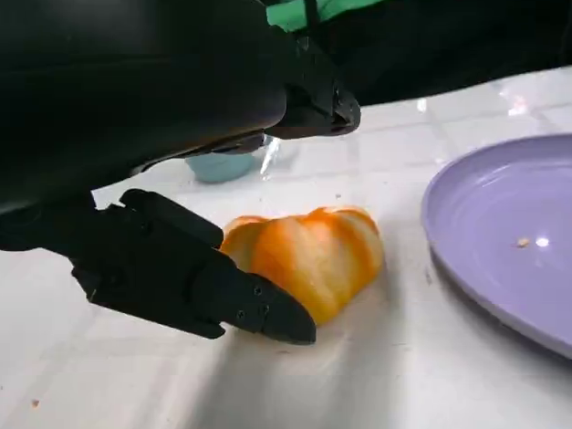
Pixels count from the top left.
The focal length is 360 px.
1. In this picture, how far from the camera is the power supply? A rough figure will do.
not in the image
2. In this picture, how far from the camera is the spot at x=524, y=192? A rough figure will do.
0.24 m
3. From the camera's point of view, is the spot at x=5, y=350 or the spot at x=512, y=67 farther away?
the spot at x=512, y=67
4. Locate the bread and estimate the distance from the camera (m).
x=306, y=260, 0.18 m
